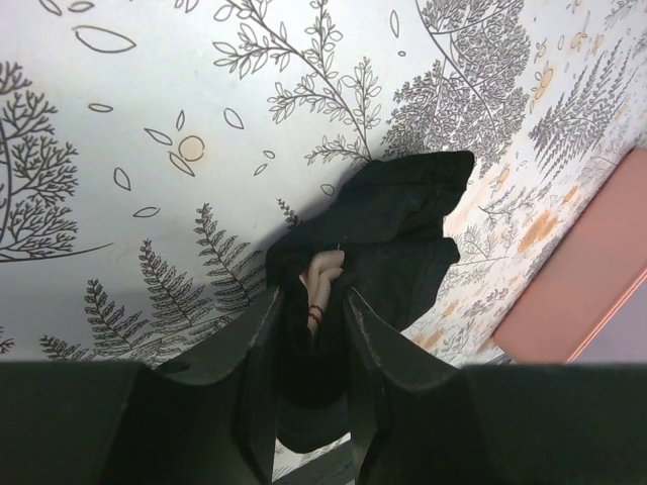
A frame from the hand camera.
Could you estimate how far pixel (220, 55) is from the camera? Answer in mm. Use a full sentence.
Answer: From the viewpoint of this photo, pixel (220, 55) is 97 mm away.
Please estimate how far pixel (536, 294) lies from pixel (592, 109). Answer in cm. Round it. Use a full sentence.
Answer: Going straight from pixel (536, 294) to pixel (592, 109) covers 27 cm.
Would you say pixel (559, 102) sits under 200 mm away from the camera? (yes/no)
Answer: no
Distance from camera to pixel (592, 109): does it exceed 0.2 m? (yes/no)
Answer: yes
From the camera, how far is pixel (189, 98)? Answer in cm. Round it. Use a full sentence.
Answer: Seen from the camera, pixel (189, 98) lies at a depth of 10 cm.
